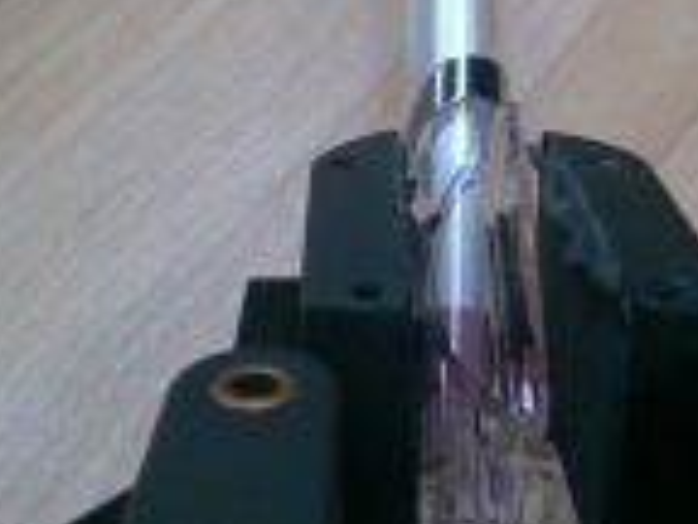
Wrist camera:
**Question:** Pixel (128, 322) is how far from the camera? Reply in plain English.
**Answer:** From the viewpoint of this photo, pixel (128, 322) is 12.5 cm away.

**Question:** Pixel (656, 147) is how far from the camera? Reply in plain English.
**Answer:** From the viewpoint of this photo, pixel (656, 147) is 14.1 cm away.

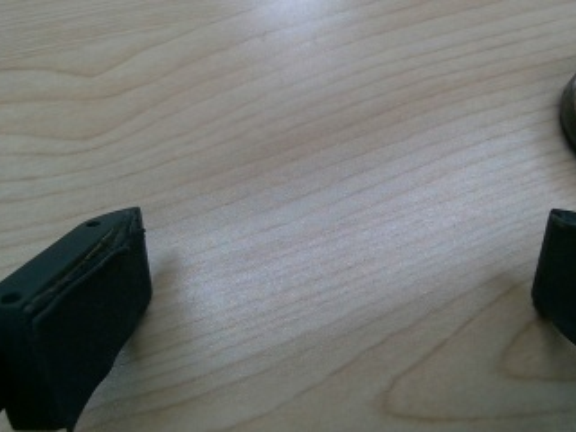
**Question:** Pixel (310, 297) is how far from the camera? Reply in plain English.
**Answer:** From the viewpoint of this photo, pixel (310, 297) is 9.5 cm away.

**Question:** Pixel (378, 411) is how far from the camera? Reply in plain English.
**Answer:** From the viewpoint of this photo, pixel (378, 411) is 8.4 cm away.

